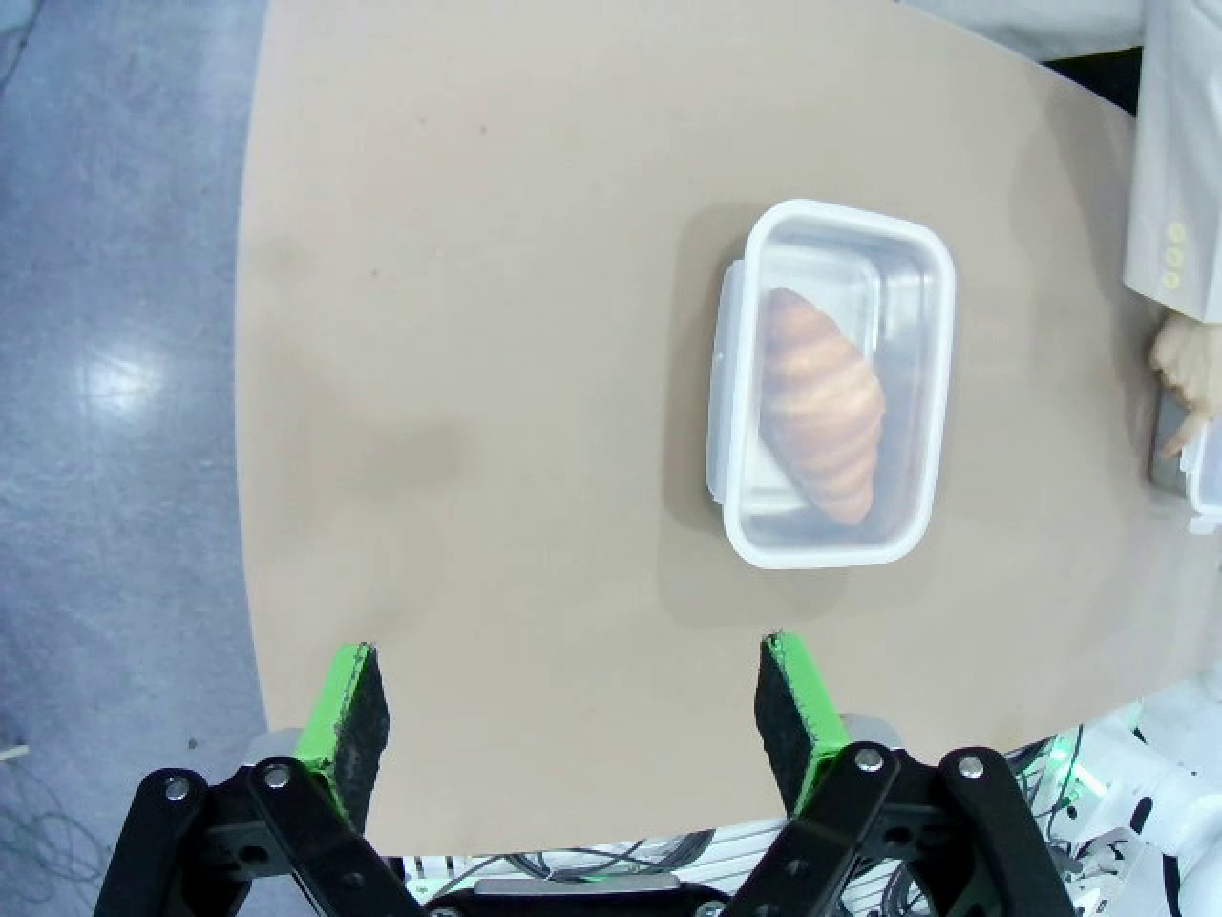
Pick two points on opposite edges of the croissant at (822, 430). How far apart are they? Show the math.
Real size ≈ 12.7 cm
Opposite edges: (822, 312), (822, 512)
Size in pixels = 512 - 312 = 200 px
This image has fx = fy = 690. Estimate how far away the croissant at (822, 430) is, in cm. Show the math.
Distance from the camera = focal length × real size / size in pixels = 690 × 12.7 / 200 = 43.8 cm
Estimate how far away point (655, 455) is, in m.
0.401
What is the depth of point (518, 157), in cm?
35.1
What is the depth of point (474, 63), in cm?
33.5
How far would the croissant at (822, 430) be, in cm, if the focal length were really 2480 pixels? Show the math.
Distance from the camera = focal length × real size / size in pixels = 2480 × 12.7 / 200 = 157.5 cm
